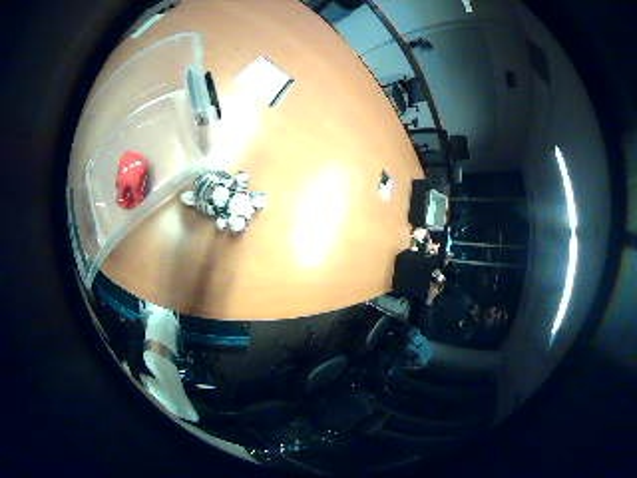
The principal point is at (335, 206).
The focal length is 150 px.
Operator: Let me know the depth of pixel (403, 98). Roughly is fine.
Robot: 80in
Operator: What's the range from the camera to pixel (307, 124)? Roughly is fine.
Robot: 19in
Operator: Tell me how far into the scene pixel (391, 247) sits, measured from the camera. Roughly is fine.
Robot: 39in
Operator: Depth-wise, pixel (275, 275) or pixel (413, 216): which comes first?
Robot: Pixel (275, 275)
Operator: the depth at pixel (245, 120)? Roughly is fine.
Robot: 13in
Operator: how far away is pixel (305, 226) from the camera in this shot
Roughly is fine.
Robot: 19in
